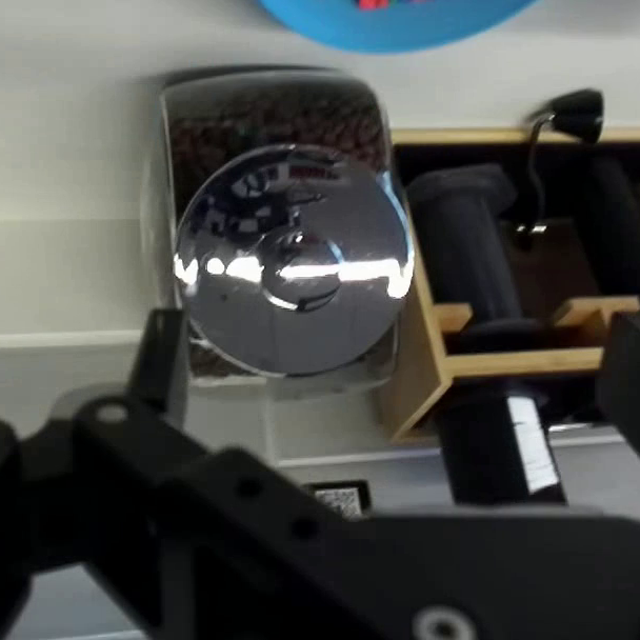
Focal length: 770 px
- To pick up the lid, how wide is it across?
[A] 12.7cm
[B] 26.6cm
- A
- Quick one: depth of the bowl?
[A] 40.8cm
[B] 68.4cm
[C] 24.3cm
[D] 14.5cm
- A
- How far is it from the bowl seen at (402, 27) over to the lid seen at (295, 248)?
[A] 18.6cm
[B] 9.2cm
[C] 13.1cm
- C
